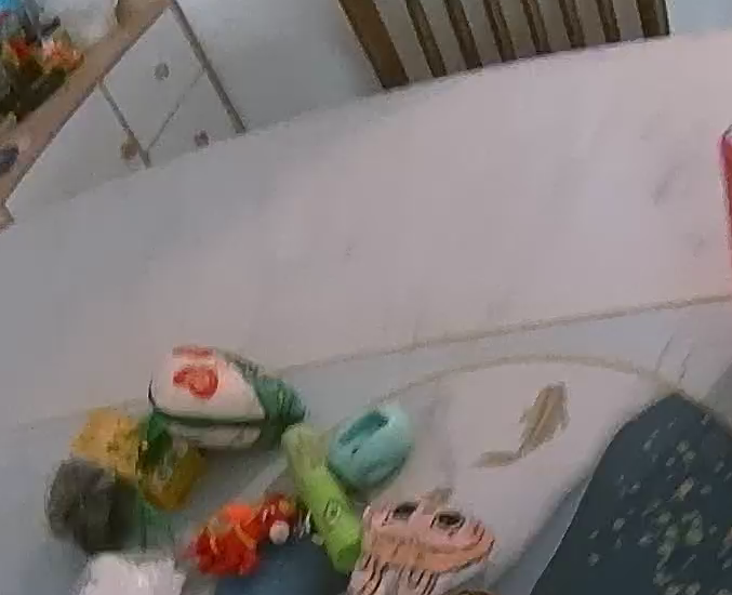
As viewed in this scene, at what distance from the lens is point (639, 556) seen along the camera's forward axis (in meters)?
0.272

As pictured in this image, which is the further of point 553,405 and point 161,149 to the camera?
point 161,149

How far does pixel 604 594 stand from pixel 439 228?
259 millimetres

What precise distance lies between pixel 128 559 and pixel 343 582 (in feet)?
0.357

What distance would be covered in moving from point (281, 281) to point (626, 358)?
0.753 feet

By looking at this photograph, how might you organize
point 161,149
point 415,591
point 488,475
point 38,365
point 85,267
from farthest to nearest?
point 161,149
point 85,267
point 38,365
point 488,475
point 415,591

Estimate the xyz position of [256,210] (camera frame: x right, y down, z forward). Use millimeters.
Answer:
(-79, -64, 583)

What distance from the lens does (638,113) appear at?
0.495 m

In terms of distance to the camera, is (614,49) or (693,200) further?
(614,49)

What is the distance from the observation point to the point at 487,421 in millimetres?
351

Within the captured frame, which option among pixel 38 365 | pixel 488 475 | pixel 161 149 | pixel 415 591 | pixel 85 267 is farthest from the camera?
pixel 161 149

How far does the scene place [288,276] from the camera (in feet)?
1.648

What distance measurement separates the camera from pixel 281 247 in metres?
0.531

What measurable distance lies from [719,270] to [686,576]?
0.165 m

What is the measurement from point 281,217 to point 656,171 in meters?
0.252

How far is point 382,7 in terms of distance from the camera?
3.774ft

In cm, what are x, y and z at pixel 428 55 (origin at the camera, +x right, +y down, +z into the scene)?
(8.6, -36.8, 118.9)

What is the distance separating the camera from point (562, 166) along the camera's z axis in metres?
0.479

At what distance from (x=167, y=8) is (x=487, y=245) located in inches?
39.68

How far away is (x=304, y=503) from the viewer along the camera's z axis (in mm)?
353

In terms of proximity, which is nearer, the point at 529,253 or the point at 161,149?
the point at 529,253

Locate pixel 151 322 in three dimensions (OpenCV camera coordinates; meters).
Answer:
(-0.143, 0.013, 0.530)

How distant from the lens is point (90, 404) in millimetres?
492
